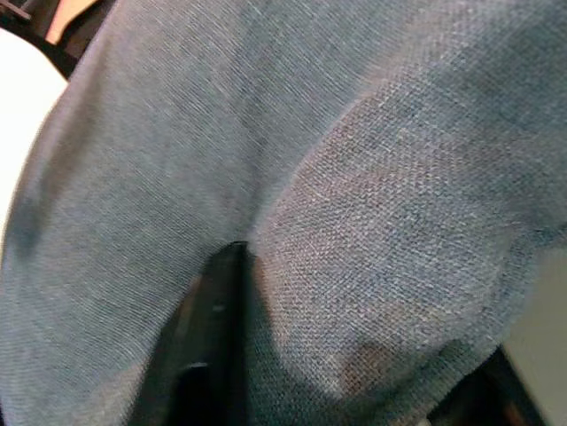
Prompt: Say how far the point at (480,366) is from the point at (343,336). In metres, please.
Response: around 0.026m

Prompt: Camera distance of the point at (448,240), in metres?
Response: around 0.060m

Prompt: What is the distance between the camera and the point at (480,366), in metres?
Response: around 0.064m

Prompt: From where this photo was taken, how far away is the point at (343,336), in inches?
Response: around 2.4in

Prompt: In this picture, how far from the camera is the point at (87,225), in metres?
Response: around 0.107m

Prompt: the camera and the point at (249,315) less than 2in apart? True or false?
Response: false

